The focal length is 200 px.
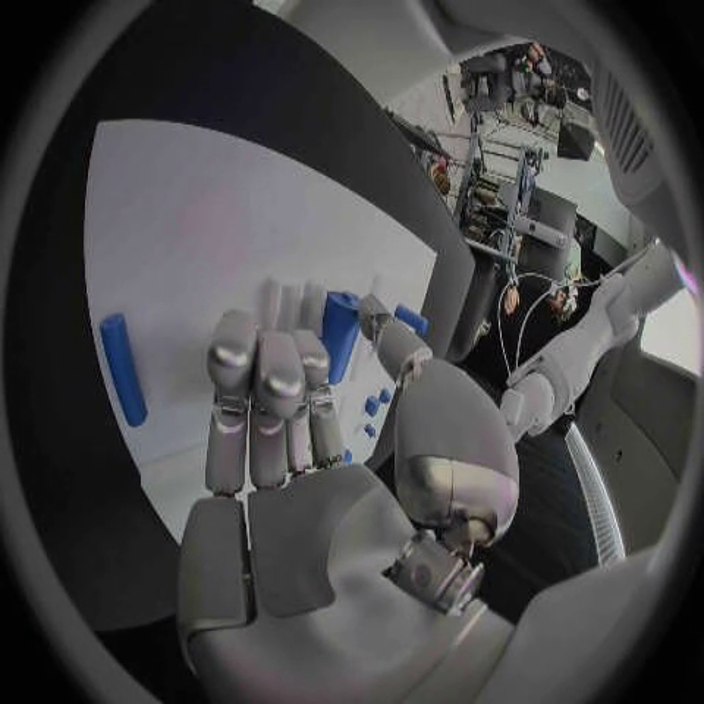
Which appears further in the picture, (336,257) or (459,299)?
(459,299)

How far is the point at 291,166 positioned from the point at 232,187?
1.54 inches

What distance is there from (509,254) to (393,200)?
124.8cm

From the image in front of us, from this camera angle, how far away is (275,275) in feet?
0.41

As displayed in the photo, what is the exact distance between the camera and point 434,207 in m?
0.24

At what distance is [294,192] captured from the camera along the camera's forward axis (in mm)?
110

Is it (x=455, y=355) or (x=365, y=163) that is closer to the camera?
(x=365, y=163)

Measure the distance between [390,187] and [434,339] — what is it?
1.187ft

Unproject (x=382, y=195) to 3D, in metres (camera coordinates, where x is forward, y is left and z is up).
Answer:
(0.168, -0.035, 0.122)

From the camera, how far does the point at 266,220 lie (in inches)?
4.14

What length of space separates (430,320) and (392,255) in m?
0.22

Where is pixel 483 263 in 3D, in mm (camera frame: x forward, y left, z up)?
(1113, -940, 485)

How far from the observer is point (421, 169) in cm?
19.1

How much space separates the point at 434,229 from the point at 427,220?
3.2cm

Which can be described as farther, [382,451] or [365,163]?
[382,451]

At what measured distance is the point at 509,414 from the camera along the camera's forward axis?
0.887 feet

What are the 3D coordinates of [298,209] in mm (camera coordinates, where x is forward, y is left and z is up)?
(117, 32, 76)

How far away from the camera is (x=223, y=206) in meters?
0.08

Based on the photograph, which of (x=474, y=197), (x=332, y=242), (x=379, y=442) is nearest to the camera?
(x=332, y=242)

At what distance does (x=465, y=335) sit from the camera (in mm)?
1265

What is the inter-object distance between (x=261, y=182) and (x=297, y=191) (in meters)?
0.03

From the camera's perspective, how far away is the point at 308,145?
4.10 inches

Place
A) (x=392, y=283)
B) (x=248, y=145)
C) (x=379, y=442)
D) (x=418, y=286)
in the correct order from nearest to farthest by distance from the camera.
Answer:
(x=248, y=145) → (x=392, y=283) → (x=418, y=286) → (x=379, y=442)
